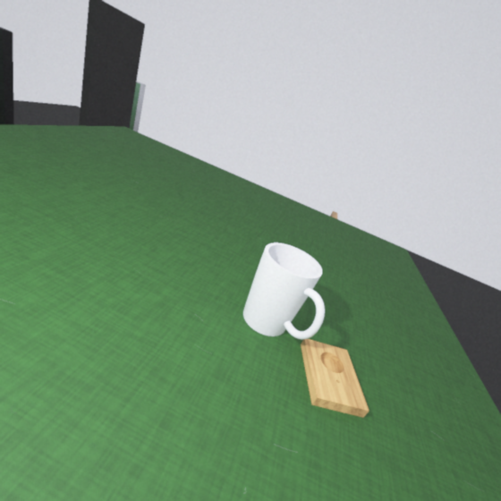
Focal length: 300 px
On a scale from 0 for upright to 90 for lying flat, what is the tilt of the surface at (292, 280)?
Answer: about 2°
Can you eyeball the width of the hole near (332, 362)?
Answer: about 3.3 centimeters
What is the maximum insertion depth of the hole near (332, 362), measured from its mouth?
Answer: about 1.2 centimeters
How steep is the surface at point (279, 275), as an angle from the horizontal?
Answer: about 88°
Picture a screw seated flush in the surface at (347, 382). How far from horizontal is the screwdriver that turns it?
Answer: about 90°
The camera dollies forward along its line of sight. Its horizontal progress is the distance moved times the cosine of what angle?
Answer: about 26°
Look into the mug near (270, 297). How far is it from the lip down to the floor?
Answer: about 10.3 centimeters
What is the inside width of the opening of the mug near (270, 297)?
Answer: about 7.3 centimeters
